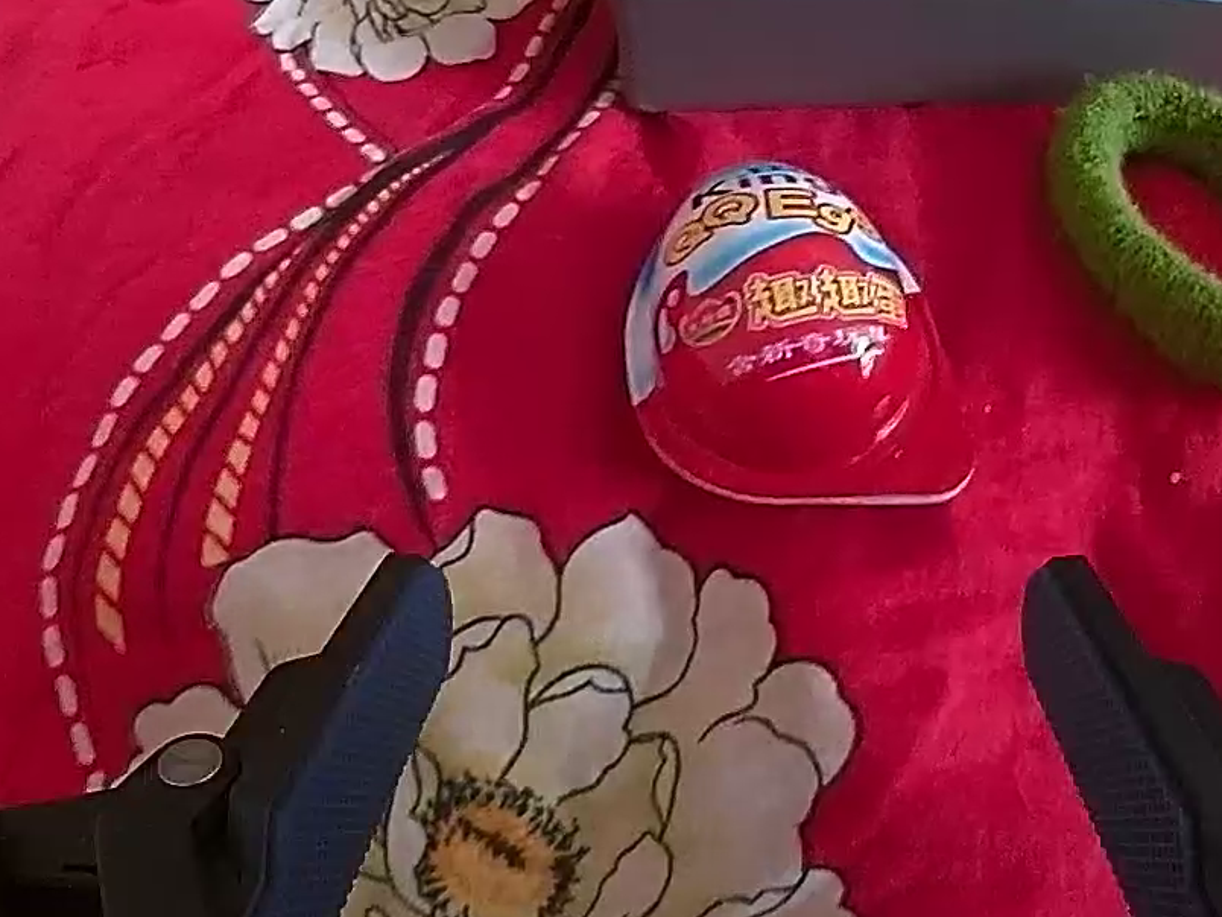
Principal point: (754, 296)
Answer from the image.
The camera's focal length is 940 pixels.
Along the camera axes (x right, y down, z forward), how far is the red egg-shaped toy pack from the camera in each direction? Give signed values in inches.
Answer: (0.3, 0.1, 5.6)
